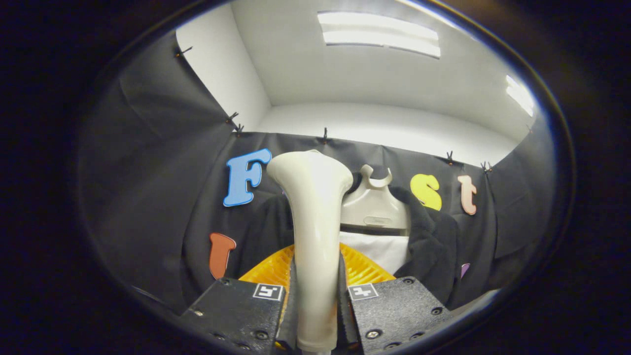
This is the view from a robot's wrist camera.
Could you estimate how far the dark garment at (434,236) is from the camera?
Roughly 18.4 centimetres from the viewpoint.
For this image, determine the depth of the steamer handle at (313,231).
The camera is 11.2 centimetres from the steamer handle at (313,231).
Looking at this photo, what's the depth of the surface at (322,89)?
It's roughly 155.9 centimetres from the lens.
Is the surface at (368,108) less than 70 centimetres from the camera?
no
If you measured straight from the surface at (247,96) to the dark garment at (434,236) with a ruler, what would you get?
Somewhere around 186.4 centimetres.
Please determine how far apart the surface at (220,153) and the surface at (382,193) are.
It comes to 84.5 centimetres.
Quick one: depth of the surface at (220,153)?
I'd estimate 74.5 centimetres.
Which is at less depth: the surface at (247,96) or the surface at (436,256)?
Looks like the surface at (436,256).
